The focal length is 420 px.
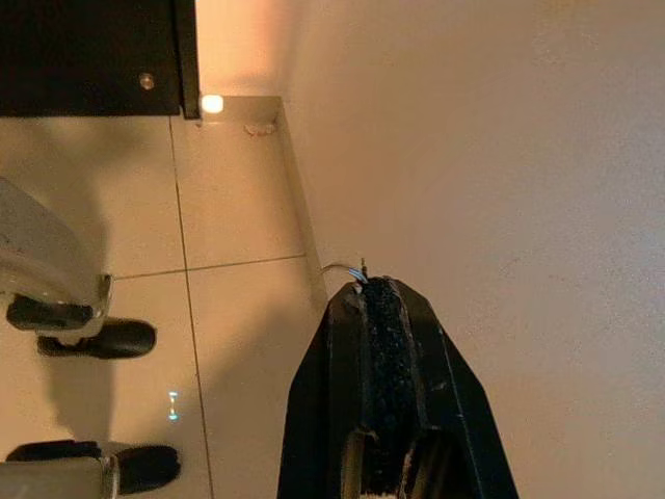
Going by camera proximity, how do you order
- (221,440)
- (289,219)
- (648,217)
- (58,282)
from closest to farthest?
(648,217) → (58,282) → (221,440) → (289,219)

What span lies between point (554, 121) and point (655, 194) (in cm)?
8.7

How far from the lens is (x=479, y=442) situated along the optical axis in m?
0.06

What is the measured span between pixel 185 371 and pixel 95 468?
0.905 feet

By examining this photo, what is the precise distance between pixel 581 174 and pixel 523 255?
7.8 centimetres

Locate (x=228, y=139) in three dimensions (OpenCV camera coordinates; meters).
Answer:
(-0.232, -0.230, 0.918)

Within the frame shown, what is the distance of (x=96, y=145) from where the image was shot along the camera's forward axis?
2.781 feet

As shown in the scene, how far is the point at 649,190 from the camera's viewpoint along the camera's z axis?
0.24 meters

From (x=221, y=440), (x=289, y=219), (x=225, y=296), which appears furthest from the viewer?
(x=289, y=219)

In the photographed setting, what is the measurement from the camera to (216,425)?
0.69m

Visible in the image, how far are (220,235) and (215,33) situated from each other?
377 mm

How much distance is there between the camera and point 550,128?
0.30m

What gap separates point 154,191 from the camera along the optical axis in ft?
2.75

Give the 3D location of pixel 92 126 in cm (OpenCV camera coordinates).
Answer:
(-50.1, -24.5, 85.9)

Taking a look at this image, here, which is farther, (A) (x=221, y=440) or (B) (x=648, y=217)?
(A) (x=221, y=440)

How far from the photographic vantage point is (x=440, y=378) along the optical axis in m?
0.07

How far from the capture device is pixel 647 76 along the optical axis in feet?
0.77

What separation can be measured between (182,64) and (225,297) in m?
0.46

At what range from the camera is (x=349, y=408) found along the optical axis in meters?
0.07

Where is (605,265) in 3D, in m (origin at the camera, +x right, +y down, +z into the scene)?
(0.176, 0.014, 0.266)

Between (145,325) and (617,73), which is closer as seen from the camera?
(617,73)

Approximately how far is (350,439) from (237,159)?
2.926 ft

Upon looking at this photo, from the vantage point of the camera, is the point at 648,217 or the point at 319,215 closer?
the point at 648,217
